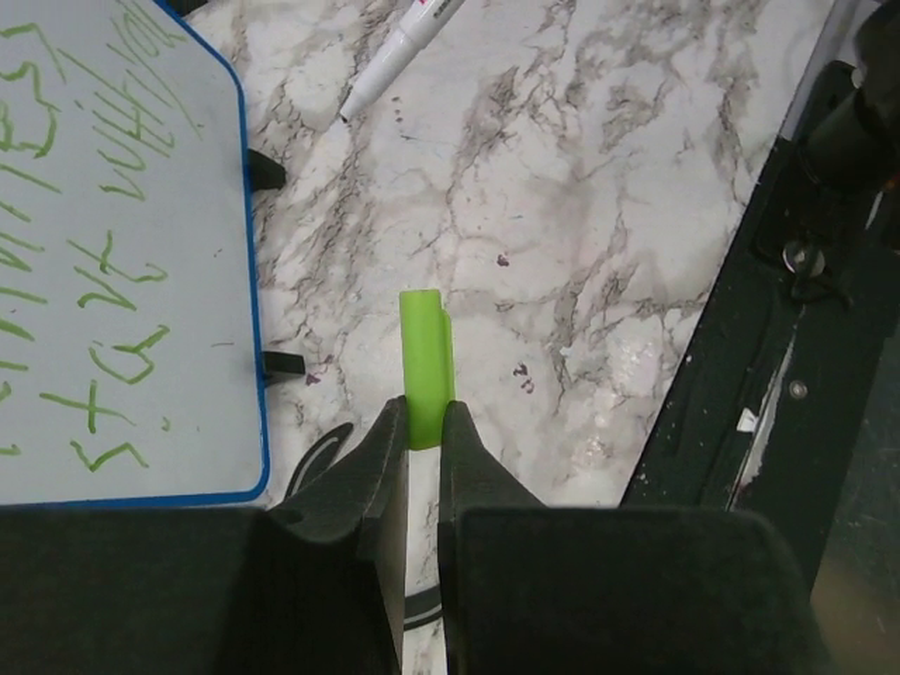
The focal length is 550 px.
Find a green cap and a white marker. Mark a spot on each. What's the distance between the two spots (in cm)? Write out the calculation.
Green cap: at (426, 333), depth ≈ 14.2 cm
White marker: at (414, 38), depth ≈ 15.1 cm
Offset in the image plane ≈ 8.2 cm
Depth offset = 15.1 - 14.2 = 0.9 cm
Distance = √(offset in the image plane² + depth offset²) = √(8.2² + 0.9²) = 8.2 cm
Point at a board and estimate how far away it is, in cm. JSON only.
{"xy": [132, 404], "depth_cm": 24.5}
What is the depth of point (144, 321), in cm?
26.2
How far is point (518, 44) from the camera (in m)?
0.442
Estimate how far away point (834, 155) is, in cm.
38.2
